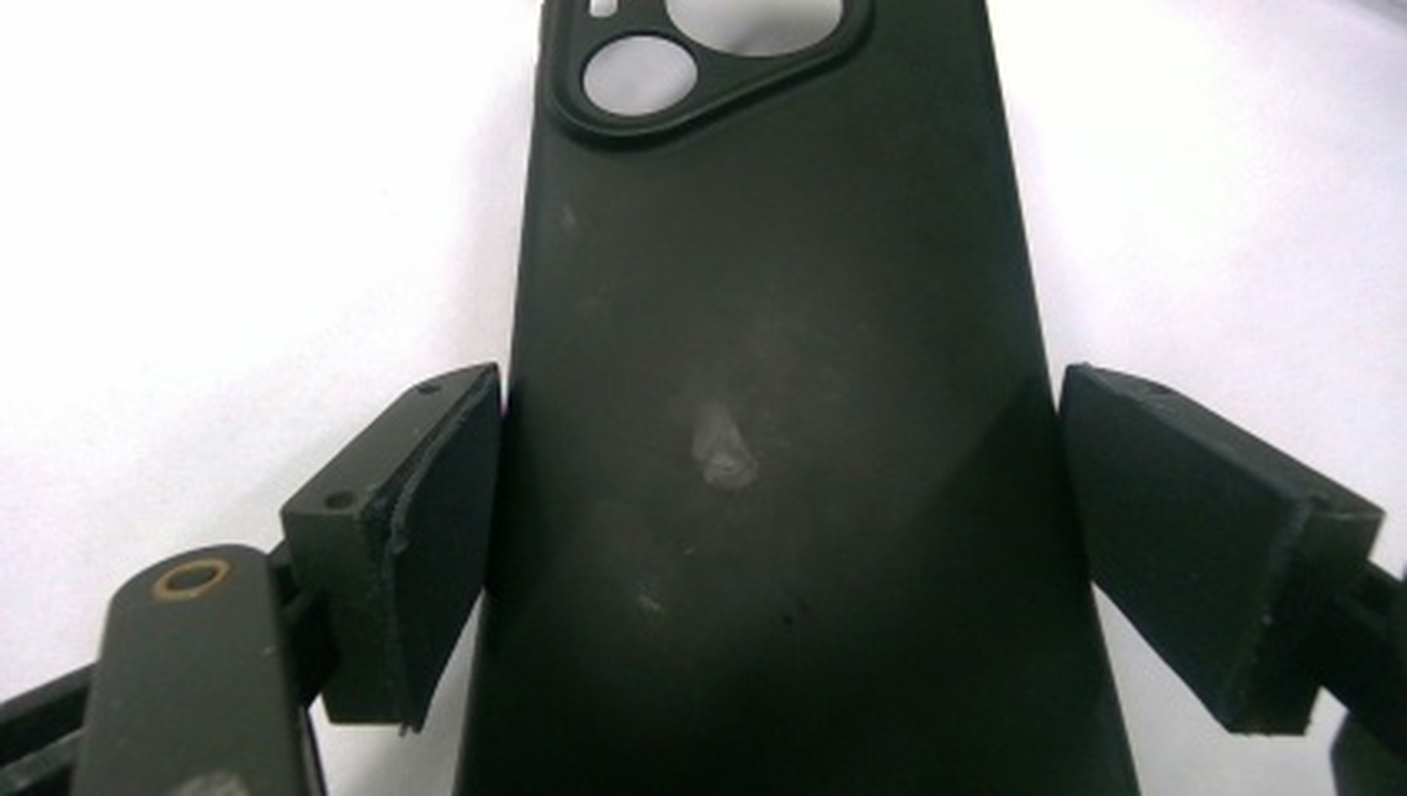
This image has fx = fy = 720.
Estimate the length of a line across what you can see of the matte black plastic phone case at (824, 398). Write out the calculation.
Real span ≈ 7.0 cm
Edge pixels: (509, 398), (1050, 398)
Span in the image = 1050 - 509 = 541 px
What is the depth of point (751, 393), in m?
0.09
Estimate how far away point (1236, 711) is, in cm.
6.9
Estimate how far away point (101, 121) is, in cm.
13.5
